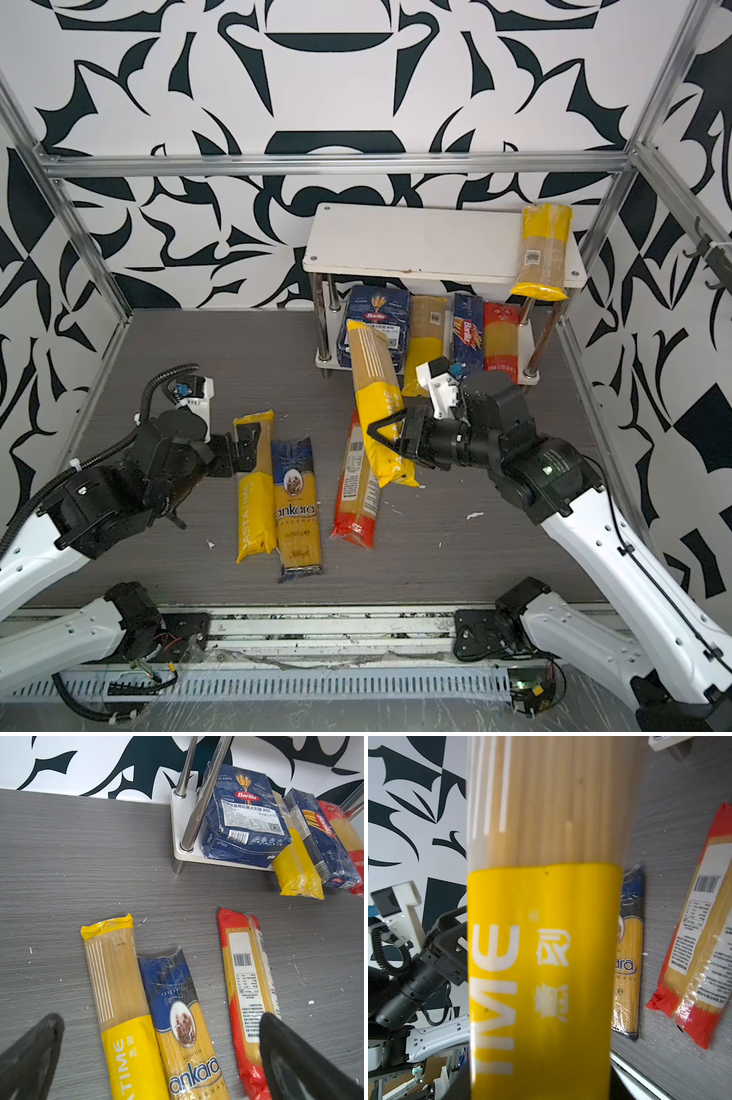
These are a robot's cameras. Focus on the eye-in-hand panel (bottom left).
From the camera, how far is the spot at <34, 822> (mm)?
About 402 mm from the camera.
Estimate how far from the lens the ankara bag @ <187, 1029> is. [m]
Roughly 0.299 m from the viewpoint.
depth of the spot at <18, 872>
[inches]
I'd say 13.6 in.
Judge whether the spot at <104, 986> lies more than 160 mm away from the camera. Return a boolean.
true
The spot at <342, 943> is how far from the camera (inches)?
The camera is 19.5 in from the spot at <342, 943>.
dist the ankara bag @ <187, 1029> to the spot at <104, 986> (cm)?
About 13.1 cm apart.
